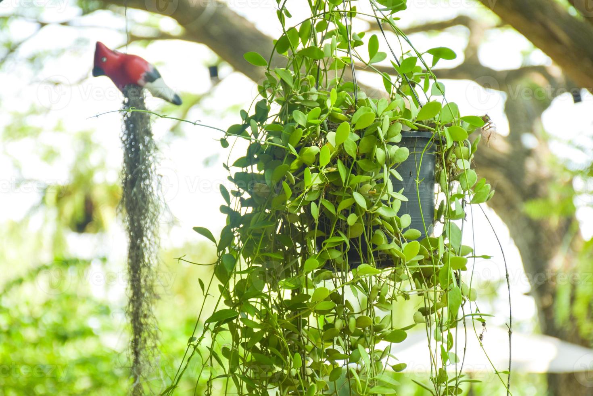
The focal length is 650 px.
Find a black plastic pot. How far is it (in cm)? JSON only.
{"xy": [411, 191], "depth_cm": 65.1}
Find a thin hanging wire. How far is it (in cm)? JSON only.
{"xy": [350, 55], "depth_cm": 65.3}
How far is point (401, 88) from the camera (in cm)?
70.1
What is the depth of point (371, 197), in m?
0.607
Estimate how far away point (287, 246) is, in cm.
64.2
